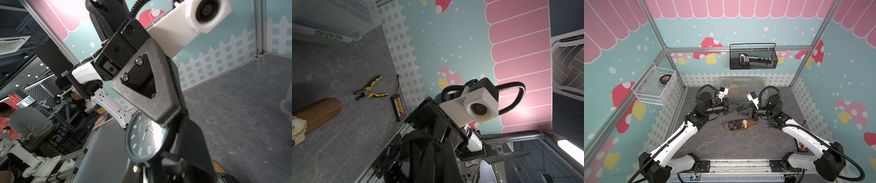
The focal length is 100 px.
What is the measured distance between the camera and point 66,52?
65.1 cm

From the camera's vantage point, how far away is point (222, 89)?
0.53 m

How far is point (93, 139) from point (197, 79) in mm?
895

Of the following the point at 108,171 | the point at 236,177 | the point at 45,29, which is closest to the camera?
the point at 236,177

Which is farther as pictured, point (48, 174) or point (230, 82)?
point (48, 174)

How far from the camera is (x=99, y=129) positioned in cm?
86.8

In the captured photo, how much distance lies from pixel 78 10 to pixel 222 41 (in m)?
0.84

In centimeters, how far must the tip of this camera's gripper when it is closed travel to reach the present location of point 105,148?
67.2

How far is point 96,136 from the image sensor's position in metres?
0.81

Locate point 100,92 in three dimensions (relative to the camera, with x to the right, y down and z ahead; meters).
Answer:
(-0.183, 0.017, 0.435)

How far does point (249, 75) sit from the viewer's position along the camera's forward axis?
1.678ft

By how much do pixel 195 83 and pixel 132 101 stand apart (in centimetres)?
74.8

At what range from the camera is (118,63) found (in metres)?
0.12

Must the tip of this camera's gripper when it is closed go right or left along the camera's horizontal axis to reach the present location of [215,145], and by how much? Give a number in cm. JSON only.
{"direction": "right", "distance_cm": 25.6}

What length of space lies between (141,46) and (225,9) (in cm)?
8.5

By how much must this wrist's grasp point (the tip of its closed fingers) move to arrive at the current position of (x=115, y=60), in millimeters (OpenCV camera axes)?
(-34, -80, 23)

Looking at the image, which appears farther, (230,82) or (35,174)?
(35,174)

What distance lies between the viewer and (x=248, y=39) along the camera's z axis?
1.949 ft

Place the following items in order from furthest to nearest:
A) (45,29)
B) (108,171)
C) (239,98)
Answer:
(45,29)
(108,171)
(239,98)

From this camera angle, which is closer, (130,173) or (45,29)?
(130,173)

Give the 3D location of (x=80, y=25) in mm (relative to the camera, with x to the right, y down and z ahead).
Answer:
(-362, -341, 588)

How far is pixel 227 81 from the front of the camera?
1.825 feet

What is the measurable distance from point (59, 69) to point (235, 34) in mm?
1177

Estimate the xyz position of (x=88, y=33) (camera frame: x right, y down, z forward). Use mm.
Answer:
(-329, -304, 608)

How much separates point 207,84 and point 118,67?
637mm

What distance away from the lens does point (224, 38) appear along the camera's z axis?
0.60 m

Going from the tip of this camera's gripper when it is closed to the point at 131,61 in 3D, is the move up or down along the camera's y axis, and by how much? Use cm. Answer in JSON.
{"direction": "up", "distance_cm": 7.7}
